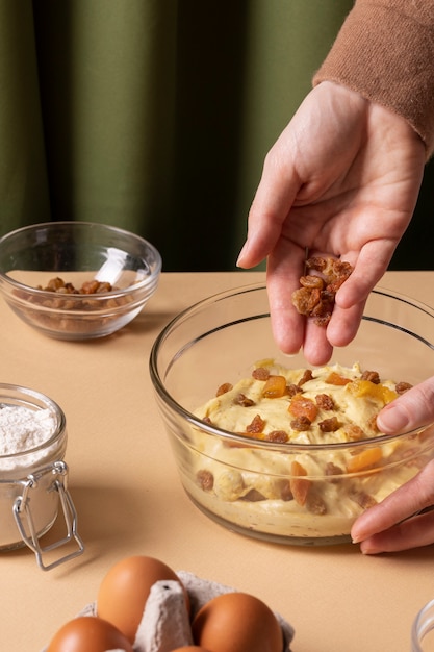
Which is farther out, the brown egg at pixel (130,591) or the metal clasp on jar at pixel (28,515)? the metal clasp on jar
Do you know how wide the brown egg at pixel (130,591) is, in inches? 1.8in
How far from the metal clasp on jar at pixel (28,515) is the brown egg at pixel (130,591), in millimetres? 143mm
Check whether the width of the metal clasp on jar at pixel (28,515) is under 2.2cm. no
